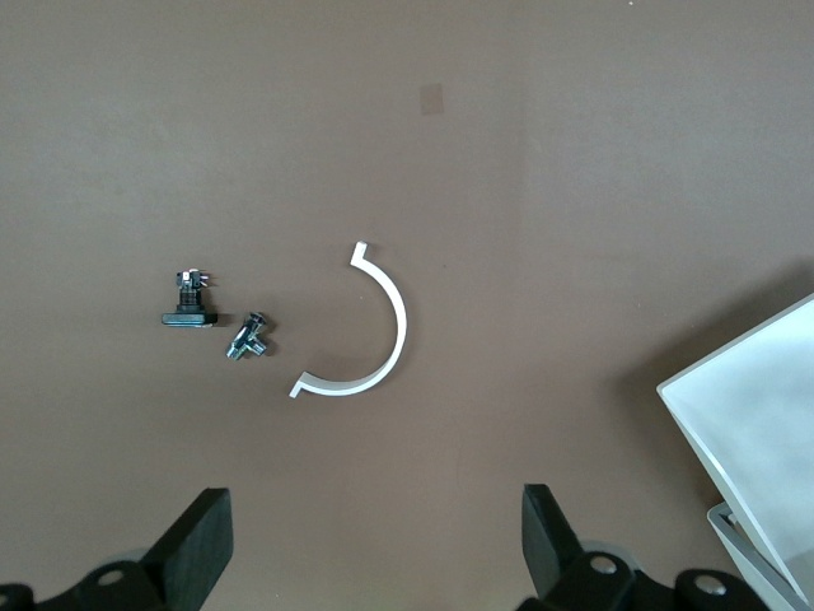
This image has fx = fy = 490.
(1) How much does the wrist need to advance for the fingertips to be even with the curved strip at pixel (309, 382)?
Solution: 40.5 cm
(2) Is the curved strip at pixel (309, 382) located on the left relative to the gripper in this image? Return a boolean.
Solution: true
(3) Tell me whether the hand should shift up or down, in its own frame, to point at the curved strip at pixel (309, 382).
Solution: down
